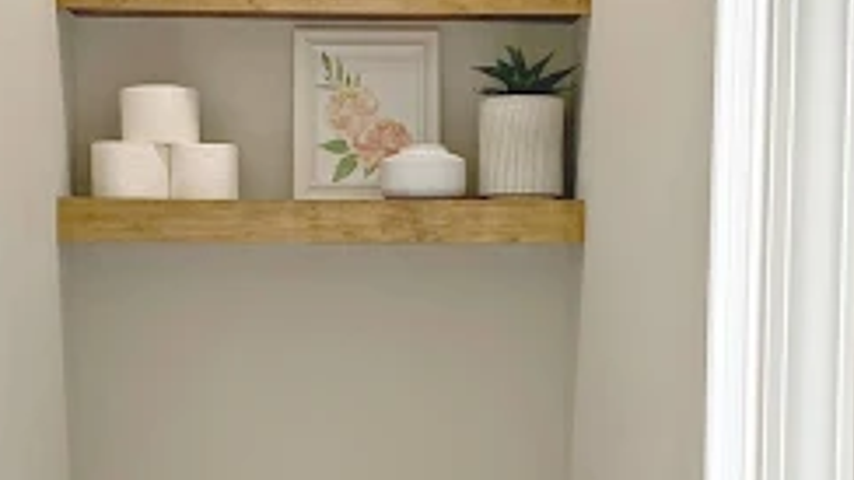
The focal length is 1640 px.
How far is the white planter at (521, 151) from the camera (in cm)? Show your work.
Edges: (521, 94), (521, 196)
True size ~ 17.6 cm
Apparent size = 196 - 94 = 102 px
Distance from the camera = focal length * true size / apparent size = 1640 * 17.6 / 102 = 283.0 cm
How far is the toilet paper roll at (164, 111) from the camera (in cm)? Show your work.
Edges: (120, 115), (199, 115)
True size ~ 13.7 cm
Apparent size = 199 - 120 = 79 px
Distance from the camera = focal length * true size / apparent size = 1640 * 13.7 / 79 = 284.4 cm
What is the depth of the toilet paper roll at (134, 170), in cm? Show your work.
Edges: (89, 170), (169, 170)
True size ~ 13.6 cm
Apparent size = 169 - 89 = 80 px
Distance from the camera = focal length * true size / apparent size = 1640 * 13.6 / 80 = 278.8 cm
